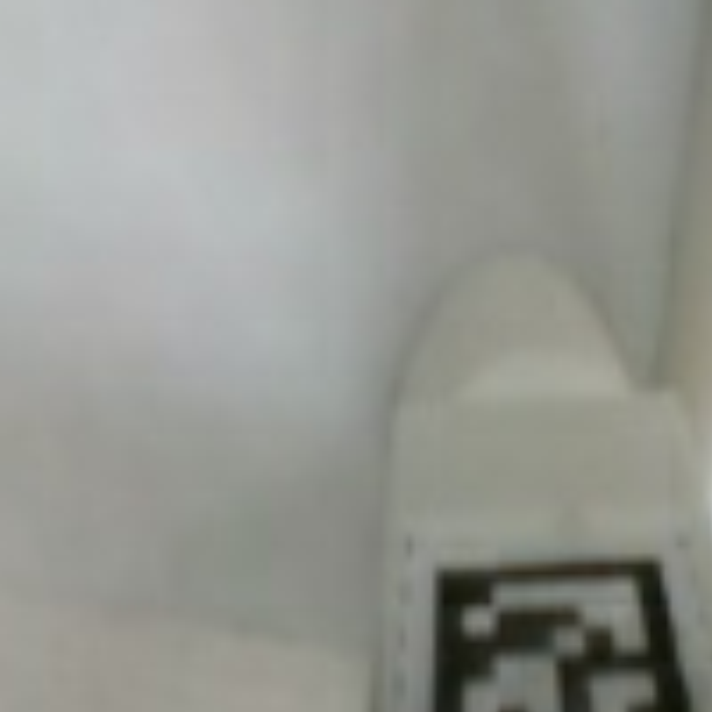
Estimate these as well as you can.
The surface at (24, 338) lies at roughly 0.152 metres from the camera.
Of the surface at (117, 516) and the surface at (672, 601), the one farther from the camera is the surface at (117, 516).
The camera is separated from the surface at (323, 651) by 0.157 metres.
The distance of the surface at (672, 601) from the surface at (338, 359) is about 0.072 metres.
